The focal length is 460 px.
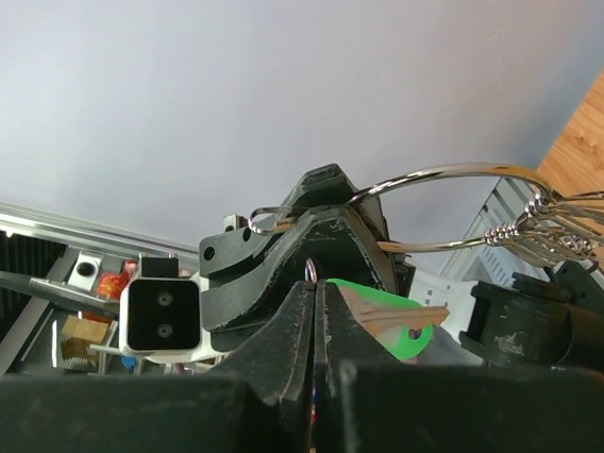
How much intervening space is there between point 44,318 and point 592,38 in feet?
15.075

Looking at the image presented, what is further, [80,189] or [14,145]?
[80,189]

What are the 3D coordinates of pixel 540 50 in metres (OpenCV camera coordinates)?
(0.309, -0.228, 0.580)

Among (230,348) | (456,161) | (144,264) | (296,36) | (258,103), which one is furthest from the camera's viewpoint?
(456,161)

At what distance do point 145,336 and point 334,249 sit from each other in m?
0.131

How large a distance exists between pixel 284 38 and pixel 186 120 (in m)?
0.175

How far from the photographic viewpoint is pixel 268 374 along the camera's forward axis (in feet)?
0.242

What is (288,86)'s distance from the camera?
0.610 meters

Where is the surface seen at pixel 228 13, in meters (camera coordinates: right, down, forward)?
(-0.089, -0.258, 0.558)

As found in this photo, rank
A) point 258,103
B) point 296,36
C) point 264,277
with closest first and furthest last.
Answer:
point 264,277 → point 296,36 → point 258,103

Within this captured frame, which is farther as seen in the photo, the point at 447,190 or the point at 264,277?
the point at 447,190

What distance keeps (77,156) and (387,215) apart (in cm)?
47.4

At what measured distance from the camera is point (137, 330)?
248mm

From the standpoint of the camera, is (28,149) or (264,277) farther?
(28,149)

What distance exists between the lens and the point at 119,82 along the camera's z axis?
0.604 m

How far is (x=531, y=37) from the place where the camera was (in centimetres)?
57.1

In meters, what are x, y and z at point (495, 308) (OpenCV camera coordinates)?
(0.173, 0.074, 0.402)

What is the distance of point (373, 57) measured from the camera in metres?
0.588

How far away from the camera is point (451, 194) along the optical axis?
0.709 m

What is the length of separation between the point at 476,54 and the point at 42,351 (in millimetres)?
4540

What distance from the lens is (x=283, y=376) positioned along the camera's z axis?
0.072 metres

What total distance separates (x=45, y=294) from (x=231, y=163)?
1.044 ft

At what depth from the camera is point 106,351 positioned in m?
4.044
